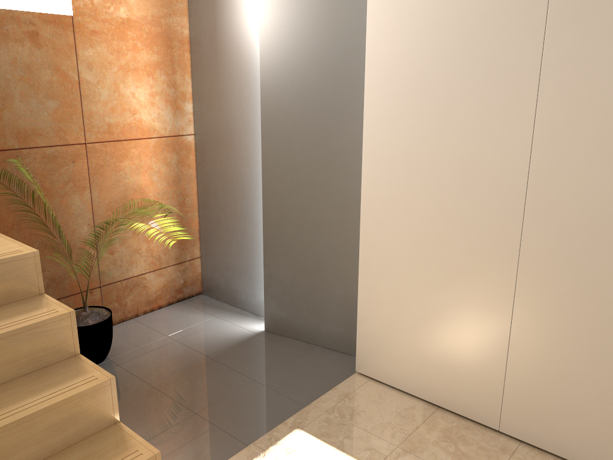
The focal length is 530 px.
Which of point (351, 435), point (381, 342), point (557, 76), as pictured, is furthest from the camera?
point (381, 342)

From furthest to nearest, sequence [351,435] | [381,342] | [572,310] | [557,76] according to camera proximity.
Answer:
[381,342] > [351,435] > [572,310] > [557,76]

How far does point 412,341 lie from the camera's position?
263 centimetres

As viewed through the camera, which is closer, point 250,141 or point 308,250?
point 308,250

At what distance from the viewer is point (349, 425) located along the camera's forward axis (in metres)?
2.47

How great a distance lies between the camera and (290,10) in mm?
2867

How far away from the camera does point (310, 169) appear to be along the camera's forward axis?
9.93ft

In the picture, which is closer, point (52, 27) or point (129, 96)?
point (52, 27)

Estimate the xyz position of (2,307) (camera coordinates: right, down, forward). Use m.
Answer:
(-1.14, 0.29, 1.99)

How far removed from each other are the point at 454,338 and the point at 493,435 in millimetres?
462

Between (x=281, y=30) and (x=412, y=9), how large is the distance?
89cm

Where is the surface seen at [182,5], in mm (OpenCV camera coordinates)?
(-823, -1485, 3516)

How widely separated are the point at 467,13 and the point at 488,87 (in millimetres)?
309

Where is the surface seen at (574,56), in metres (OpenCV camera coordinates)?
(0.97, -0.63, 1.92)

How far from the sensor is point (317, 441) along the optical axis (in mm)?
2363

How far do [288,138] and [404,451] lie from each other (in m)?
1.75

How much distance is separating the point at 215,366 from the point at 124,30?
209cm

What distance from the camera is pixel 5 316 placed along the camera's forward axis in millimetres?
1917

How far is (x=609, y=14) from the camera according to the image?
5.98 ft

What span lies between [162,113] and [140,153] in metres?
0.31

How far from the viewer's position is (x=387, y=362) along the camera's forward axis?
2757 mm

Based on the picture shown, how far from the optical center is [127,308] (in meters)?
3.60

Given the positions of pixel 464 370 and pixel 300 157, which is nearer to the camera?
pixel 464 370
